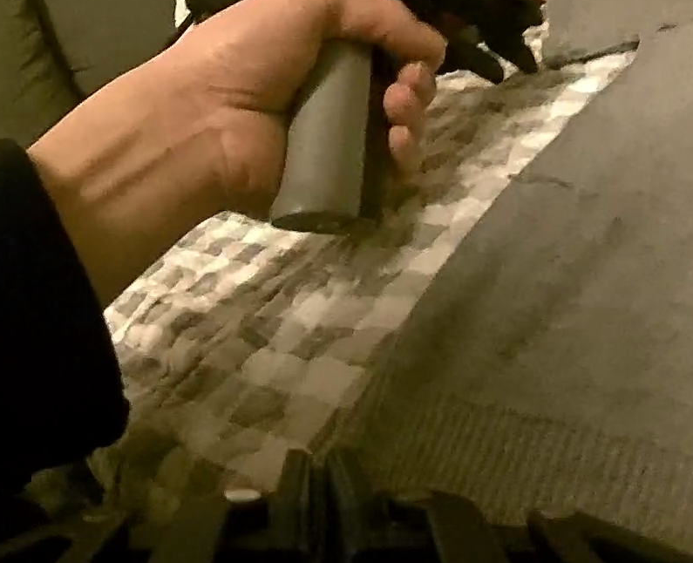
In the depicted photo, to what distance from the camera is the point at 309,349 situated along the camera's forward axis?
222mm

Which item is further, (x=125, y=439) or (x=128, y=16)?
(x=128, y=16)

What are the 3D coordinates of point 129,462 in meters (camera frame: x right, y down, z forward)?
(-0.080, 0.066, 0.222)

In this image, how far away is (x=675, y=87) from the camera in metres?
0.27

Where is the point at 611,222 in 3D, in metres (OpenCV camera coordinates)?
(0.091, -0.021, 0.210)

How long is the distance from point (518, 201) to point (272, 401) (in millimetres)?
118

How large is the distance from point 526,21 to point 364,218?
16.1 cm

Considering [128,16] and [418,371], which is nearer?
[418,371]

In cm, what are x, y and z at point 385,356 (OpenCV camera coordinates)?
(1.2, 2.3, 20.2)

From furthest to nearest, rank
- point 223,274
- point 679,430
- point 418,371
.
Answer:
1. point 223,274
2. point 418,371
3. point 679,430

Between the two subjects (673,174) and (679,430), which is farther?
(673,174)

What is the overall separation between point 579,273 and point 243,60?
5.21 inches

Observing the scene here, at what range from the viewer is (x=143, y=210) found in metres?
0.20

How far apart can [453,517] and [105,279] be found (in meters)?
0.15

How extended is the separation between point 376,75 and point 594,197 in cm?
9.5

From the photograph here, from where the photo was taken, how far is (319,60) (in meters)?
0.23

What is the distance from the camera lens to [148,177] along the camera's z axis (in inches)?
7.84

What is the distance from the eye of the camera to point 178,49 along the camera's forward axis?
0.704 ft

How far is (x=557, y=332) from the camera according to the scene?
0.18 m

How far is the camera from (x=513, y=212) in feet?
0.78

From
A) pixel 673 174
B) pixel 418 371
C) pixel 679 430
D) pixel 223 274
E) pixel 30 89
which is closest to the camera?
pixel 679 430

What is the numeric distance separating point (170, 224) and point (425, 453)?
0.11 meters

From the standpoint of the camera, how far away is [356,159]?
0.23 metres
